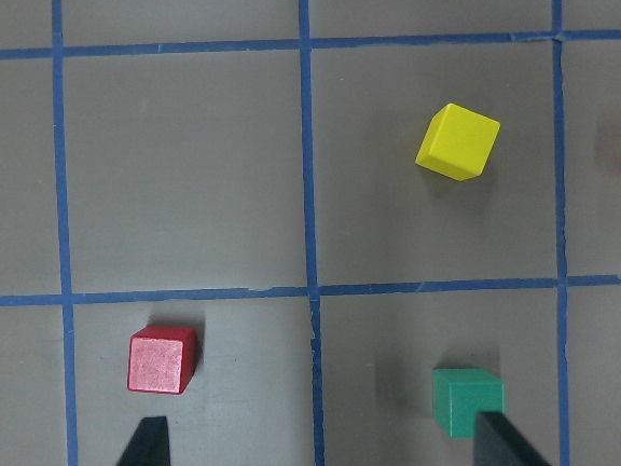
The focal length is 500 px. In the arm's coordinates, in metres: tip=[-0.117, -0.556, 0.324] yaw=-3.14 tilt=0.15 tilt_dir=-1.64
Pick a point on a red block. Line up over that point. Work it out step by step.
Red block: pixel (162, 351)
Going straight down, the gripper lands at: (291, 317)
Error right in the picture ≈ -0.115 m
Error up in the picture ≈ -0.022 m
Picture right, in the arm's axes = (cos(yaw), sin(yaw)) = (cos(-3.14), sin(-3.14)) = (-1.000, -0.002)
Picture up, in the arm's axes = (-sin(yaw), cos(yaw)) = (0.002, -1.000)
Move = error right × picture right + error up × picture up = -0.115 × (-1.000, -0.002) + (-0.022) × (0.002, -1.000) = (0.115, 0.022) m
Target = tip + move = (-0.117, -0.556) + (0.115, 0.022) = (-0.002, -0.534) m
Distance to move = √(0.115² + 0.022²) = 0.117 m
Lined up to begin with (within 0.02 m)? 0.117 ≥ 0.02, so no
